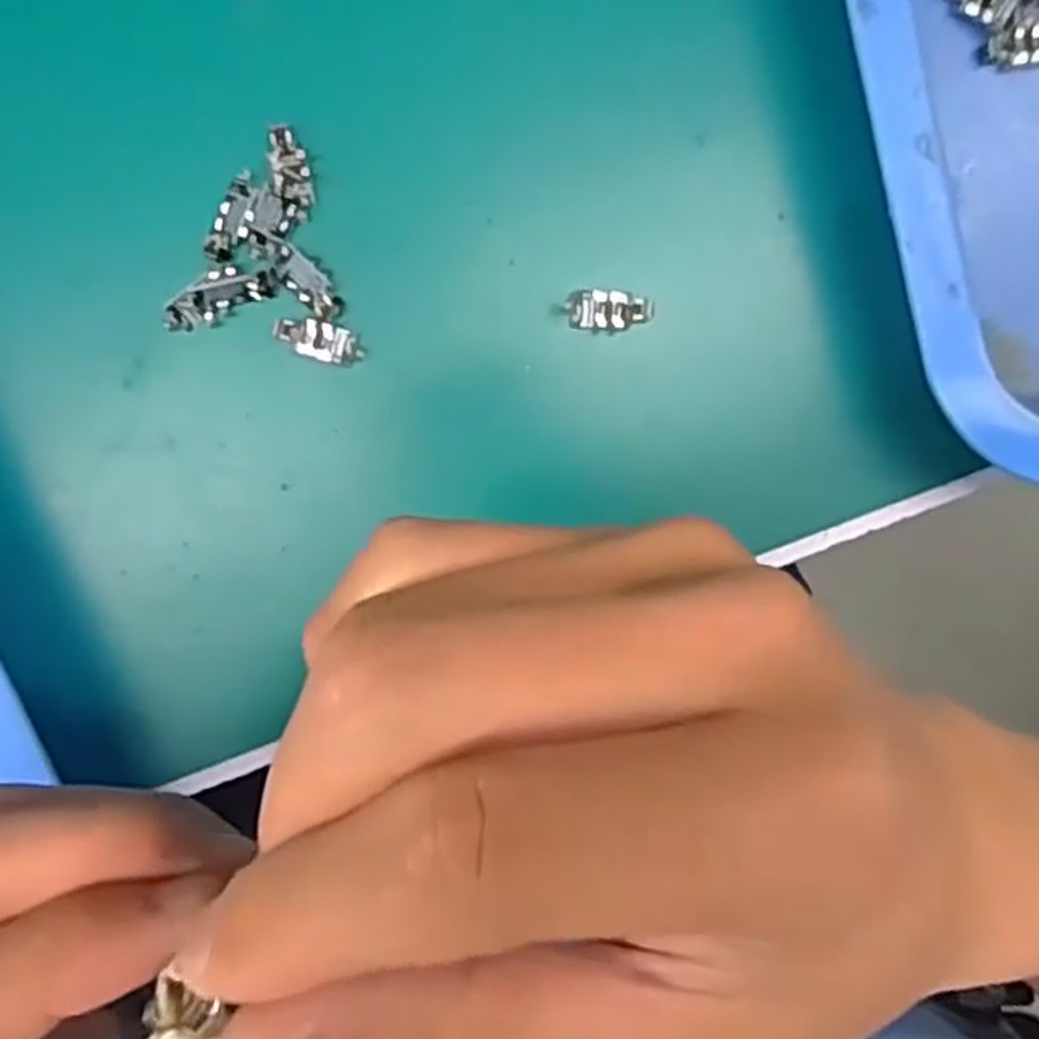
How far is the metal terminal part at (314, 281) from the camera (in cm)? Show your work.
Edge pixels: (278, 252), (344, 312)
Real span: about 2.6 cm
Span in the image = sqrt((344 - 278)^2 + (312 - 252)^2) = 89 px
Focal length: about 980 px
Distance from the camera = focal length * real span / span in the image = 980 * 2.6 / 89 = 28.6 cm
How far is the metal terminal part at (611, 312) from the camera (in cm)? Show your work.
Edge pixels: (558, 309), (653, 314)
Real span: about 2.9 cm
Span in the image = sqrt((653 - 558)^2 + (314 - 309)^2) = 95 px
Distance from the camera = focal length * real span / span in the image = 980 * 2.9 / 95 = 29.9 cm
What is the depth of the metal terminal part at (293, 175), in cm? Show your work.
Edge pixels: (281, 125), (298, 225)
Real span: about 2.9 cm
Span in the image = sqrt((298 - 281)^2 + (225 - 125)^2) = 101 px
Distance from the camera = focal length * real span / span in the image = 980 * 2.9 / 101 = 28.1 cm
